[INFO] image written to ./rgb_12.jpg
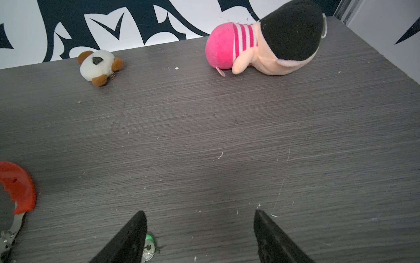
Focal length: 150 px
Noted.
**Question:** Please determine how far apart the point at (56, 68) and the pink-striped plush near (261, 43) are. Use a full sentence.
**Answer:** Measured point to point, the point at (56, 68) and the pink-striped plush near (261, 43) are 0.490 m apart.

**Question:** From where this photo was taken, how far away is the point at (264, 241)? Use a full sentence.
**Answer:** The photo places the point at (264, 241) at a depth of 0.075 m.

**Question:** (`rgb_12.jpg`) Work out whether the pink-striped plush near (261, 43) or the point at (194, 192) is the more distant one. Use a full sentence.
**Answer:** Between the point at (194, 192) and the pink-striped plush near (261, 43), the one that lies farther from the camera is the pink-striped plush near (261, 43).

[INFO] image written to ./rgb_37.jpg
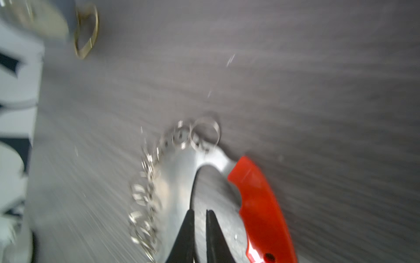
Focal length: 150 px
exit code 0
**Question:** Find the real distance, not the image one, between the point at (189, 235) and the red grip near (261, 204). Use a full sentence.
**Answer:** The distance separating the point at (189, 235) and the red grip near (261, 204) is roughly 0.049 m.

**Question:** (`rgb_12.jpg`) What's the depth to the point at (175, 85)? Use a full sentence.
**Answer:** Looking through the camera, the point at (175, 85) is about 0.296 m away.

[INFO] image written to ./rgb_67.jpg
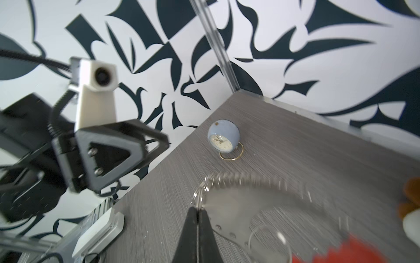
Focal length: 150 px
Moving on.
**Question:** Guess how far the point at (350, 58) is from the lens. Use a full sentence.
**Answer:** Along the camera's viewing axis, the point at (350, 58) is 0.265 m out.

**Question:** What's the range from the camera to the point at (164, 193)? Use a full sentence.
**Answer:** From the viewpoint of this photo, the point at (164, 193) is 0.486 m away.

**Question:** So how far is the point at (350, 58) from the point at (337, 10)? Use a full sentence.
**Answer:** The segment joining the point at (350, 58) and the point at (337, 10) has a length of 0.080 m.

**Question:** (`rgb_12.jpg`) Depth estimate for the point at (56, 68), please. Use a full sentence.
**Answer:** Along the camera's viewing axis, the point at (56, 68) is 0.377 m out.

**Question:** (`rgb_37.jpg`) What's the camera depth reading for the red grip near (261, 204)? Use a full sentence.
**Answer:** Relative to the camera, the red grip near (261, 204) sits at a depth of 0.093 m.

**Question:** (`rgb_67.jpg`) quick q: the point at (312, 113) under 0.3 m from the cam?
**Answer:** No.

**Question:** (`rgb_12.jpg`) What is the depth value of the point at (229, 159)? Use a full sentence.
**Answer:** Relative to the camera, the point at (229, 159) sits at a depth of 0.205 m.

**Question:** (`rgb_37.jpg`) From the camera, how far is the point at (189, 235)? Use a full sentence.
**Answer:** The distance between the lens and the point at (189, 235) is 0.073 m.

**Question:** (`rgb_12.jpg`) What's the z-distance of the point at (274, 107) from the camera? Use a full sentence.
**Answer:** The distance from the camera to the point at (274, 107) comes out to 0.244 m.

